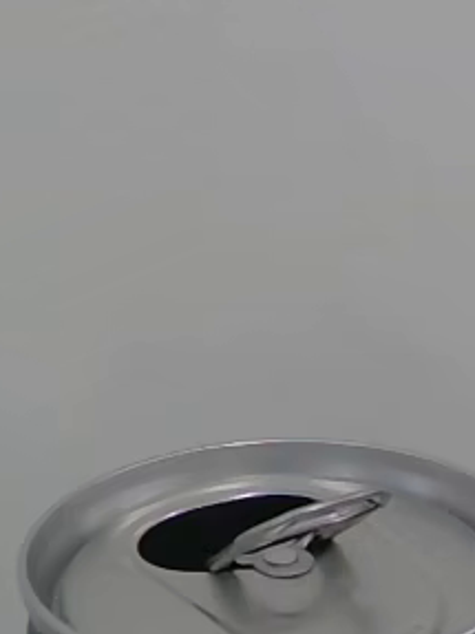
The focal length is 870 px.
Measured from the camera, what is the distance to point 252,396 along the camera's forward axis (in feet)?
0.686

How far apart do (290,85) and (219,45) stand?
0.017m

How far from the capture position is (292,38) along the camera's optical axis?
19.5 centimetres

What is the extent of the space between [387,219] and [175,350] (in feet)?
0.196

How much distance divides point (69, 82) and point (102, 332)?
0.050 meters

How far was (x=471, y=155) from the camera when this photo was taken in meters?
0.217

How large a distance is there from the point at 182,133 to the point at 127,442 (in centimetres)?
6.8

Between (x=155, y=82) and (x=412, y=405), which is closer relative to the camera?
(x=155, y=82)

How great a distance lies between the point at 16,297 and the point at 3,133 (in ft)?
0.103

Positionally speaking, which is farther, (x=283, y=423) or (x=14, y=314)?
(x=283, y=423)

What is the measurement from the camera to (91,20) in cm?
18.1

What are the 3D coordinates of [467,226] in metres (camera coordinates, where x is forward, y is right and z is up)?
(0.220, 0.057, 0.022)

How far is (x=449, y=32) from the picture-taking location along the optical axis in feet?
0.682

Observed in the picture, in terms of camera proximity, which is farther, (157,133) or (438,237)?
(438,237)

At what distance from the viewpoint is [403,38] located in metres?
0.204

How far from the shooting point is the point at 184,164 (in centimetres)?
19.2

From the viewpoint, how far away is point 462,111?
0.699 feet

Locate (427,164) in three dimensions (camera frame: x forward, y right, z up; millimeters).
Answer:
(213, 45, 35)

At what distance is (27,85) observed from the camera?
0.179 m

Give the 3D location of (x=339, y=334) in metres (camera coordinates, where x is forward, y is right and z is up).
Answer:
(0.214, 0.025, -0.005)
